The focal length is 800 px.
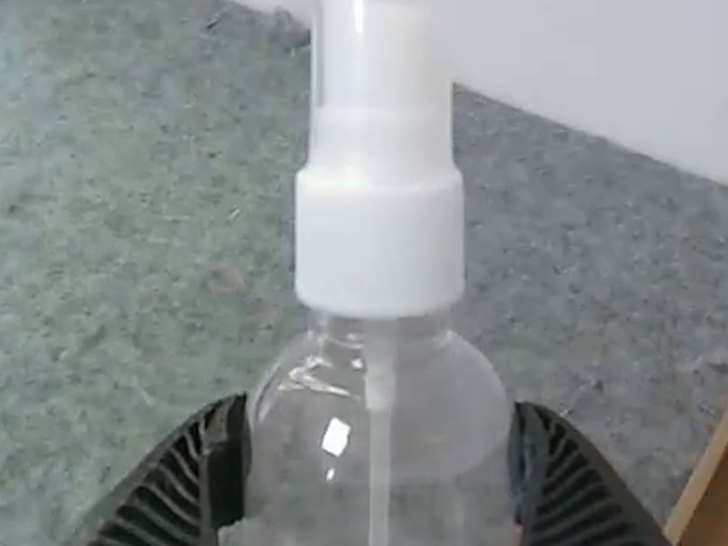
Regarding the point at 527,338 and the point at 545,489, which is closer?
the point at 545,489

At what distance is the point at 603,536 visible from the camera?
95mm

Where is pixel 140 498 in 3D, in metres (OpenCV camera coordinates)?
(-0.028, 0.028, 0.103)

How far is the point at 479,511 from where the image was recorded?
0.121 m

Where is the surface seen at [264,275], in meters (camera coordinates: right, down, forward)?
(-0.053, 0.001, 0.433)

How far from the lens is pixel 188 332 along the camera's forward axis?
408 millimetres

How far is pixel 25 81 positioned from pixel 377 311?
514 millimetres

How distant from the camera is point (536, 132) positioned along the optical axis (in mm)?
528

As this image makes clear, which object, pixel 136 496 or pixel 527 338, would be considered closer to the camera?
pixel 136 496

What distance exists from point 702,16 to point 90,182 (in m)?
0.369

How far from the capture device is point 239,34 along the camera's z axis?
0.578 metres

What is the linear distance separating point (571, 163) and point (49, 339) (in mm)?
322

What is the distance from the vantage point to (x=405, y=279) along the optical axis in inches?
4.10

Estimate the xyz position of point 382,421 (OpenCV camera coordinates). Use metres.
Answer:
(0.003, 0.021, 0.113)

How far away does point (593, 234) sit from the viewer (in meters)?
0.466

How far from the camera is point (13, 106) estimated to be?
530 mm

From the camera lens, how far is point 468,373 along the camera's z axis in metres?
0.118

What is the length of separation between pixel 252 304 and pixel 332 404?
1.020 feet

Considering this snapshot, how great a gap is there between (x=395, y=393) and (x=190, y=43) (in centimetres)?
51.0

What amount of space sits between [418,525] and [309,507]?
1.6 centimetres
